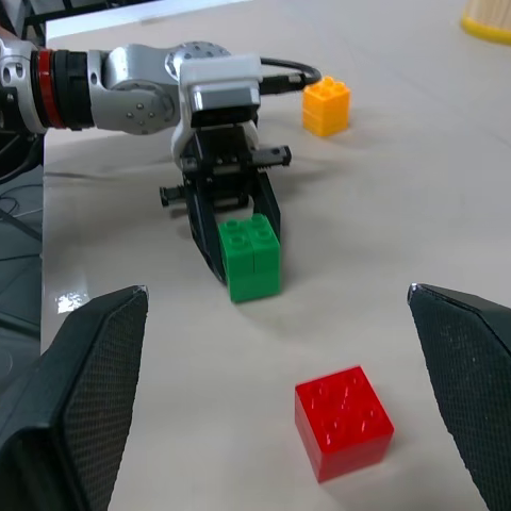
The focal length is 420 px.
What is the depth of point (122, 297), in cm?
8.8
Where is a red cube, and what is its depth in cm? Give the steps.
Location: (344, 426)
Edge pixels: (327, 375), (359, 467)
Apparent span = √((359 − 327)² + (467 − 375)²) = 97 px
Real span ≈ 4.1 cm
Distance from the camera = focal length × real span / apparent span = 420 × 4.1 / 97 = 17.8 cm
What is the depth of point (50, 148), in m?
0.411
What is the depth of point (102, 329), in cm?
7.3
